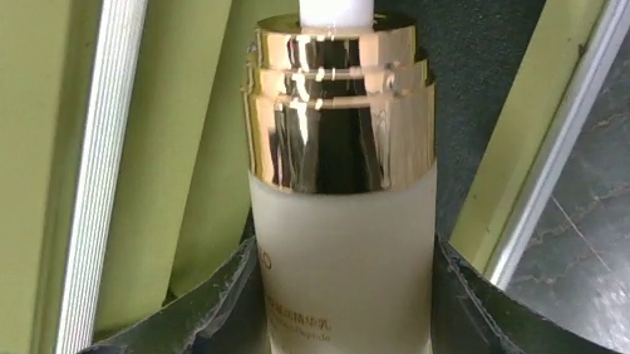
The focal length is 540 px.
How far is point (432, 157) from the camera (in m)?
0.117
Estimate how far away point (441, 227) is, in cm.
23.9
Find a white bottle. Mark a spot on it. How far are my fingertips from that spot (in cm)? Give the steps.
Where the fingertips would meet: at (351, 252), depth ≈ 15.0 cm
White bottle: at (339, 89), depth ≈ 10.0 cm
Forward = object depth - fingertip depth = 10.0 - 15.0 = -5.0 cm
Right of the fingertips ≈ -0.2 cm
Down from the fingertips ≈ -3.5 cm
Straight-line distance = √(forward² + right² + down²) = √((-5.0)² + (-0.2)² + (-3.5)²) = 6.1 cm
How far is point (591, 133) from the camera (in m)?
0.202
